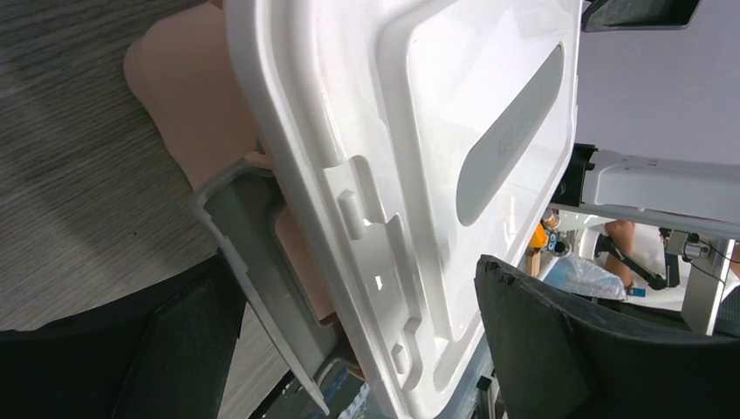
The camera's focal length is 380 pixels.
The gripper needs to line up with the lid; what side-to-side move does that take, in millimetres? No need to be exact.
right by 16
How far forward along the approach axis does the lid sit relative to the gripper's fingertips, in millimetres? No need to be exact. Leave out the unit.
14
